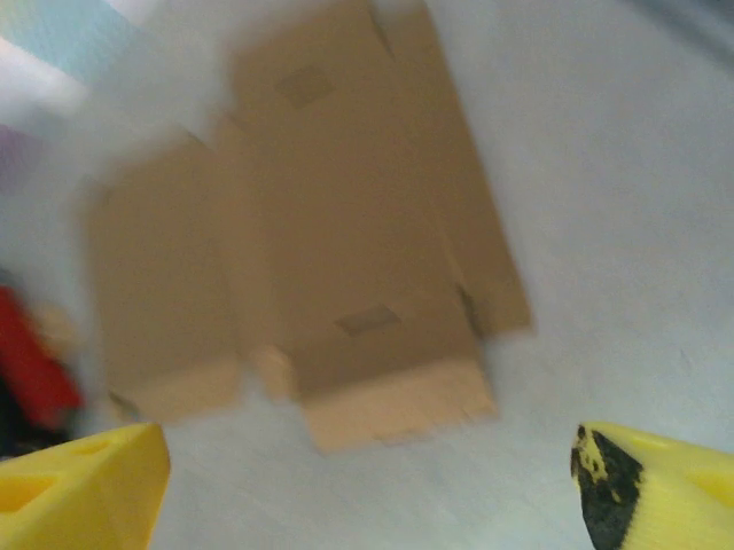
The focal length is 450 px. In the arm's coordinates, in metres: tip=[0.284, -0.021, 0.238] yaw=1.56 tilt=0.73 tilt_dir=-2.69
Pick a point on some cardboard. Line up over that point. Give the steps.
Cardboard: at (162, 295)
Where the gripper would land: (495, 384)
Error right in the picture ≈ -0.294 m
Error up in the picture ≈ 0.080 m
Picture right, in the arm's axes = (cos(yaw), sin(yaw)) = (cos(1.56), sin(1.56)) = (0.011, 1.000)
Picture up, in the arm's axes = (-sin(yaw), cos(yaw)) = (-1.000, 0.011)
Move = error right × picture right + error up × picture up = -0.294 × (0.011, 1.000) + 0.080 × (-1.000, 0.011) = (-0.083, -0.293) m
Target = tip + move = (0.284, -0.021) + (-0.083, -0.293) = (0.201, -0.314) m
Distance to move = √((-0.083)² + (-0.293)²) = 0.305 m
Lined up already (within 0.02 m)? 0.305 ≥ 0.02, so no
